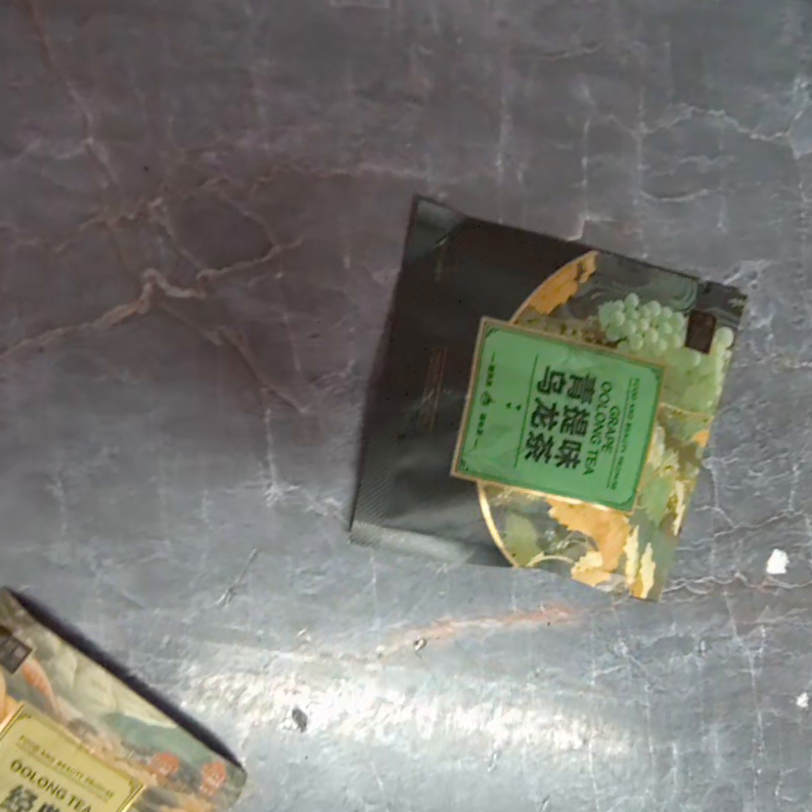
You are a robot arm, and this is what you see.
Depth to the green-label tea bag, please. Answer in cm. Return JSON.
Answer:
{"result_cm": 17}
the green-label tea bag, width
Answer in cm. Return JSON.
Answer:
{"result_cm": 9}
